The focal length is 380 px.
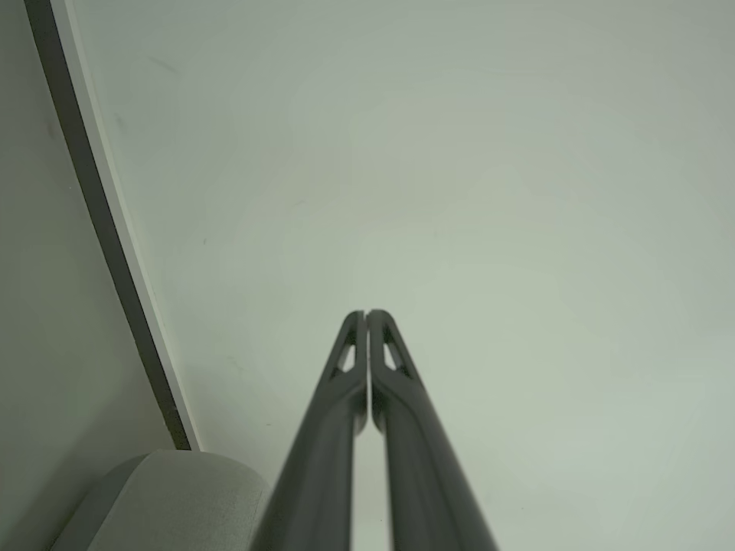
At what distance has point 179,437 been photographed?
0.879m

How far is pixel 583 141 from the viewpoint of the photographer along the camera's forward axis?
0.582 m

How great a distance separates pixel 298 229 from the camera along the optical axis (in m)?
0.655

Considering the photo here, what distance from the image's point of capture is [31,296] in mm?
524

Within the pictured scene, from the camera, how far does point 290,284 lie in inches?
27.71

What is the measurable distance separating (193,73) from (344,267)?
15.03 inches

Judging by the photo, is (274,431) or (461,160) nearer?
(461,160)

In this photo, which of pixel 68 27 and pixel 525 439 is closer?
pixel 68 27

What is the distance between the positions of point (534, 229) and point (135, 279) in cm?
72.8

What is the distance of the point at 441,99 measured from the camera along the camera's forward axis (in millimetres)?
562

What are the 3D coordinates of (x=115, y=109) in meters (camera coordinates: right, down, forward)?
(-0.390, -0.259, 0.568)

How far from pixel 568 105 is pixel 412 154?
23.8 centimetres

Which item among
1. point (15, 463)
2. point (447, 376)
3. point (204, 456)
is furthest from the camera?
point (447, 376)

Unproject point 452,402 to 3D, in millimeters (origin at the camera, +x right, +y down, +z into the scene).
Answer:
(190, 286, 829)

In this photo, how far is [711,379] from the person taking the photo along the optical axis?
775 millimetres

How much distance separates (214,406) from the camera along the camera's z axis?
2.791ft

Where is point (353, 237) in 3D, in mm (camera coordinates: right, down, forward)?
(-25, -66, 660)

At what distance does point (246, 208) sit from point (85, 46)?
12.65 inches

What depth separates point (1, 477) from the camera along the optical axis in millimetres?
462

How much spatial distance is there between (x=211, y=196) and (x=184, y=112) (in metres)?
0.131

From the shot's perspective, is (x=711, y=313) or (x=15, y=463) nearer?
(x=15, y=463)

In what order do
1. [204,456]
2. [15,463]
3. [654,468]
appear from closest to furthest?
1. [15,463]
2. [204,456]
3. [654,468]
